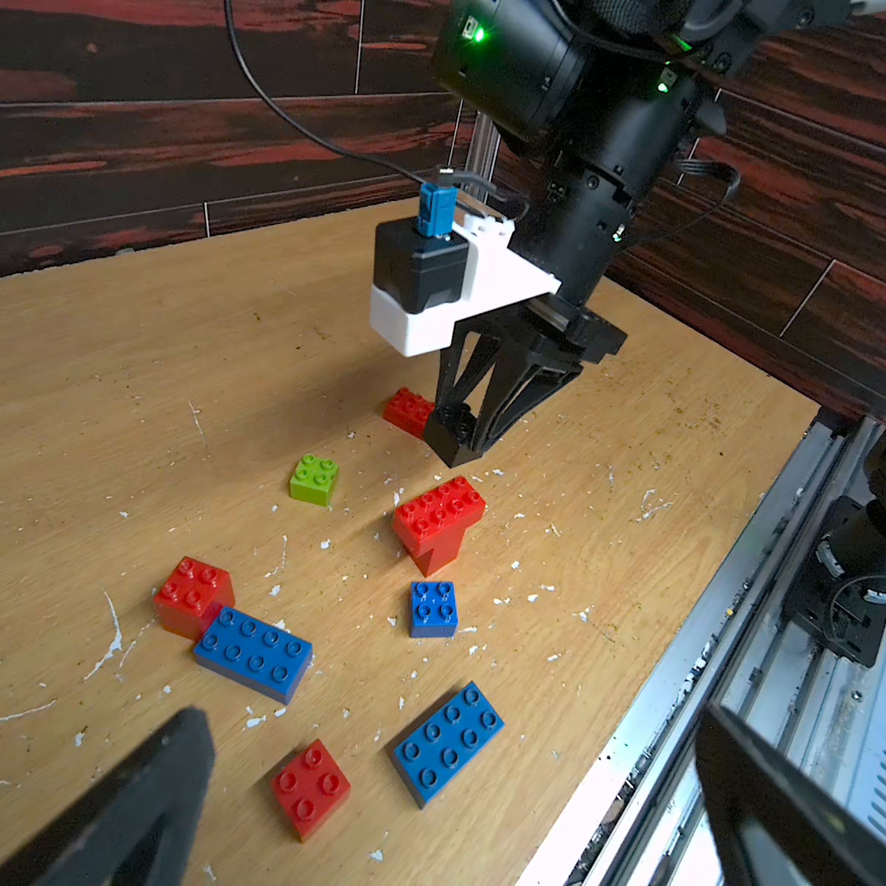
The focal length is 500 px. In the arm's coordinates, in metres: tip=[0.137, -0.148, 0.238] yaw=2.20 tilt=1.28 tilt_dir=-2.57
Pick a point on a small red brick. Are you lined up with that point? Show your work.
Small red brick: at (311, 788)
Where the gripper would land if it went straight down: below the image
Offset right in the image ≈ -0.031 m
Offset up in the image ≈ 0.040 m
Image right, in the arm's axes = (cos(yaw), sin(yaw)) = (cos(2.20), sin(2.20)) = (-0.589, 0.808)
Image up, in the arm's axes = (-sin(yaw), cos(yaw)) = (-0.808, -0.589)
Move = offset right * image right + offset up * image up = -0.031 * (-0.589, 0.808) + 0.040 * (-0.808, -0.589) = (-0.014, -0.049) m
New position = tip + move = (0.137, -0.148) + (-0.014, -0.049) = (0.123, -0.197) m
Length of the move = sqrt((-0.014)^2 + (-0.049)^2) = 0.051 m
Lined up (within 0.02 m)? 0.051 >= 0.02, so no
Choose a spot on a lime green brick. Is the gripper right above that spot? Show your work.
Lime green brick: at (315, 478)
Where the gripper would land if it went straight down: below the image
Offset right in the image ≈ -0.063 m
Offset up in the image ≈ 0.238 m
Image right, in the arm's axes = (cos(yaw), sin(yaw)) = (cos(2.20), sin(2.20)) = (-0.589, 0.808)
Image up, in the arm's axes = (-sin(yaw), cos(yaw)) = (-0.808, -0.589)
Move = offset right * image right + offset up * image up = -0.063 * (-0.589, 0.808) + 0.238 * (-0.808, -0.589) = (-0.155, -0.191) m
New position = tip + move = (0.137, -0.148) + (-0.155, -0.191) = (-0.018, -0.339) m
Length of the move = sqrt((-0.155)^2 + (-0.191)^2) = 0.246 m
Lined up (within 0.02 m)? 0.246 >= 0.02, so no
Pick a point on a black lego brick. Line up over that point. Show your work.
Black lego brick: at (452, 437)
Where the gripper would land if it went straight down: below the image
Offset right in the image ≈ 0.027 m
Offset up in the image ≈ 0.192 m
Image right, in the arm's axes = (cos(yaw), sin(yaw)) = (cos(2.20), sin(2.20)) = (-0.589, 0.808)
Image up, in the arm's axes = (-sin(yaw), cos(yaw)) = (-0.808, -0.589)
Move = offset right * image right + offset up * image up = 0.027 * (-0.589, 0.808) + 0.192 * (-0.808, -0.589) = (-0.171, -0.091) m
New position = tip + move = (0.137, -0.148) + (-0.171, -0.091) = (-0.034, -0.239) m
Length of the move = sqrt((-0.171)^2 + (-0.091)^2) = 0.194 m
Lined up already (within 0.02 m)? 0.194 >= 0.02, so no
